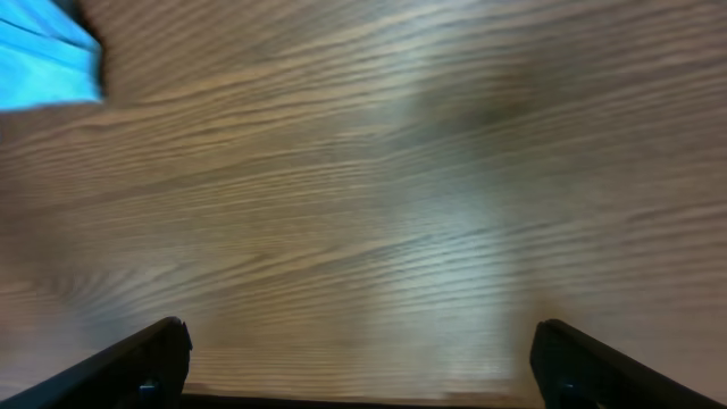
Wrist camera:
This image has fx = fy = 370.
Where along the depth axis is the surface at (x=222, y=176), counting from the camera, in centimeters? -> It's roughly 32.7 centimeters from the lens.
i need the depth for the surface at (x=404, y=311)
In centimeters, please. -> That's 33.9 centimeters.
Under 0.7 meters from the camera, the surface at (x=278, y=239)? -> Yes
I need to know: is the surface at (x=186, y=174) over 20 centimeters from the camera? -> Yes
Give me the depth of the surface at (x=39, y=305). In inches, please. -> I'd estimate 19.8 inches.
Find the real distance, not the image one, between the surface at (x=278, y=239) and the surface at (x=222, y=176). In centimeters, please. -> I get 7.5 centimeters.
